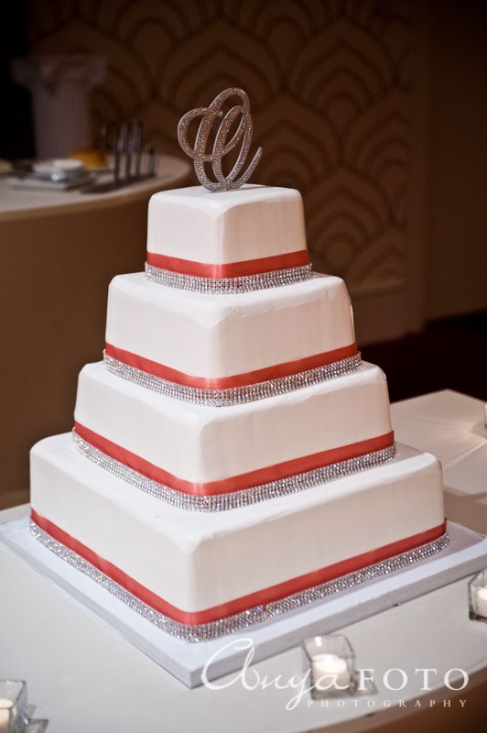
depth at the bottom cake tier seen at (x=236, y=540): 171.9 cm
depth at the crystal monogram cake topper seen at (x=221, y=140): 184.9 cm
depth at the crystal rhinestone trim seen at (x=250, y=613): 174.2 cm
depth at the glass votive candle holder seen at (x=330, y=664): 163.9 cm
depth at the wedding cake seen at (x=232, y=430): 174.3 cm
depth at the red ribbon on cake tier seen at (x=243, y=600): 173.9 cm
